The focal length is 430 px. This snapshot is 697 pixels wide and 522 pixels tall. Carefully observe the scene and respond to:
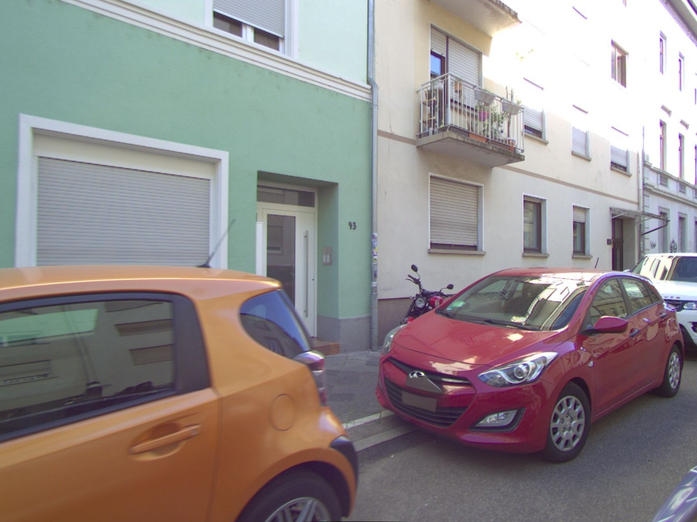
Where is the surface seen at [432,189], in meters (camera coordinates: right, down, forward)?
(1.70, -1.38, 8.64)

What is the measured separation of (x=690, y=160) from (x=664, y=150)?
296 centimetres

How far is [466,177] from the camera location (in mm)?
9108

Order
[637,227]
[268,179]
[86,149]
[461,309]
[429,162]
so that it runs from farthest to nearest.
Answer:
[637,227], [429,162], [268,179], [86,149], [461,309]

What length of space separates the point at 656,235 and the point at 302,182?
1629cm

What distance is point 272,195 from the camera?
6.93m

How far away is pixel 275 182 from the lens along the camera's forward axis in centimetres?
692

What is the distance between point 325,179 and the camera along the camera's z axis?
6794 millimetres

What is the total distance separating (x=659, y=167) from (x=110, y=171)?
63.9 ft

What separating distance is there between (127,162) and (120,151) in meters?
0.13

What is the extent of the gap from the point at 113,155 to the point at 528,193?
9307 mm

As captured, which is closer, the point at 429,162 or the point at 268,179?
the point at 268,179

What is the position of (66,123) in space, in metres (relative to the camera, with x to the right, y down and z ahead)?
(-3.00, -1.41, 4.67)

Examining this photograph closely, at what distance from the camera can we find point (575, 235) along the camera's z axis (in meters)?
13.5

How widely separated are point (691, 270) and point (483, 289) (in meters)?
7.96

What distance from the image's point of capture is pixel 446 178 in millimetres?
8899

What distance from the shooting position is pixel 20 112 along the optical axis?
4438 mm

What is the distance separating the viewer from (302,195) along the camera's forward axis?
7402mm

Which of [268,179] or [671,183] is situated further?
[671,183]

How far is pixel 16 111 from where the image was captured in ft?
14.5

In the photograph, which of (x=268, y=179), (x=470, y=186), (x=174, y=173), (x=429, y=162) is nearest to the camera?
(x=174, y=173)

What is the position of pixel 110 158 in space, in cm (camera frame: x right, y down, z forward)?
(-277, -116, 510)
